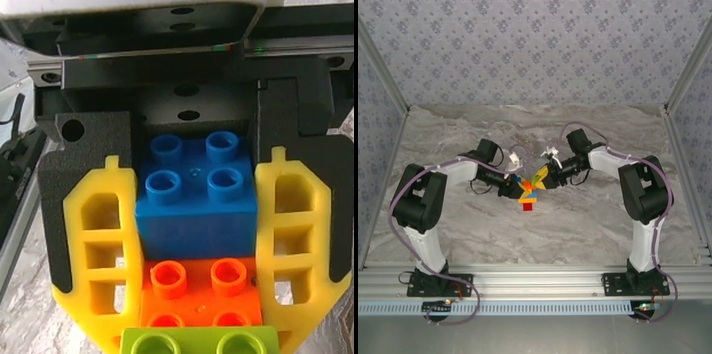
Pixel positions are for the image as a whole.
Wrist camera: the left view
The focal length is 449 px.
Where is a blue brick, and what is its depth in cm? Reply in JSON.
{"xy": [197, 192], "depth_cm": 11.8}
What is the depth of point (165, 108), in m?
0.129
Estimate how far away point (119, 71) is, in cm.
11.6
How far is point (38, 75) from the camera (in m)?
0.128
